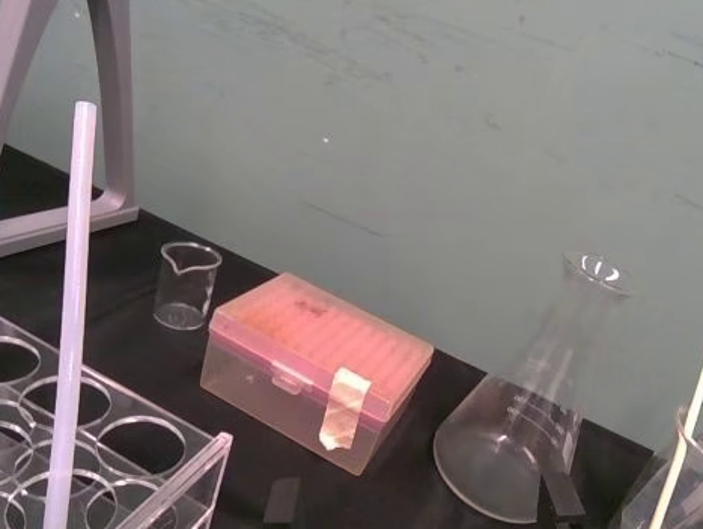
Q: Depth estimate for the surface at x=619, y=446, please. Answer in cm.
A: 43.0 cm
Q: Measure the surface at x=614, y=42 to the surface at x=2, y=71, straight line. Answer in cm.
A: 54.6 cm
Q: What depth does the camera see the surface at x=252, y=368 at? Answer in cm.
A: 33.7 cm
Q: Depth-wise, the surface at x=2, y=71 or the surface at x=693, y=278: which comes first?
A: the surface at x=2, y=71
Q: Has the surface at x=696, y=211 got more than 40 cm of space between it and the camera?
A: yep
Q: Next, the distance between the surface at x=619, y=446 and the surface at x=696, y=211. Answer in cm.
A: 31.5 cm
